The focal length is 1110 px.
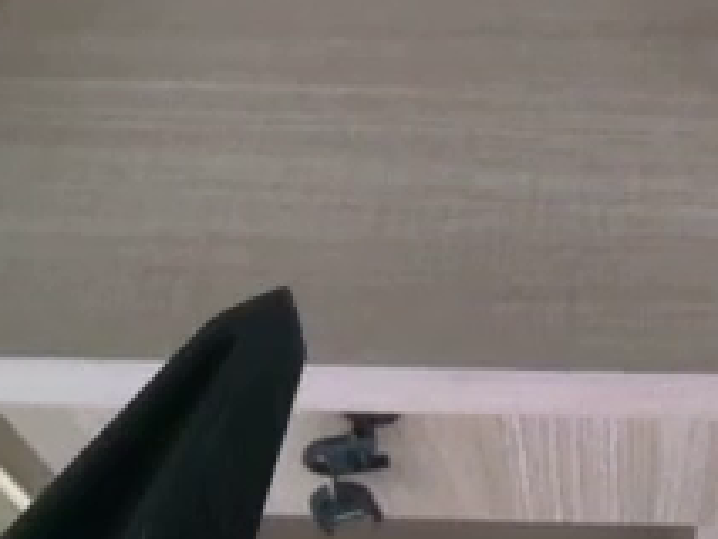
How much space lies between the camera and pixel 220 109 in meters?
0.441

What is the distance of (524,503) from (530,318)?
12.4 cm

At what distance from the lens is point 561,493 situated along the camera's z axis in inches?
17.30

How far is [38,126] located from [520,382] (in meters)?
0.212

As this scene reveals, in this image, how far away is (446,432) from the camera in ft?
1.345

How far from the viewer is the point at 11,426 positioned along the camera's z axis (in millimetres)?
453

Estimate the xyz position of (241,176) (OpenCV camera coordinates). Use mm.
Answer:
(-39, -32, 417)

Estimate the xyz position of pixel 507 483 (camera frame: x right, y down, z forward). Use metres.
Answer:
(0.059, 0.086, 0.437)

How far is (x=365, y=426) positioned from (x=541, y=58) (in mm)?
159

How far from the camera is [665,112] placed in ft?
1.325

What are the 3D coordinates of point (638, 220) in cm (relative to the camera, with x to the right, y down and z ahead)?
(9.7, -1.7, 37.5)

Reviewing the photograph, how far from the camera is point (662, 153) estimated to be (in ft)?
1.287

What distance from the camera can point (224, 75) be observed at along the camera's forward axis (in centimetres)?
45.2

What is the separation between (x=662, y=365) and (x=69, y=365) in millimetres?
190

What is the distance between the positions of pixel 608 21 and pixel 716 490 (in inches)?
7.65

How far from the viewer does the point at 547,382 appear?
1.134 feet

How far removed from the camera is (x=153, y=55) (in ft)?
1.529
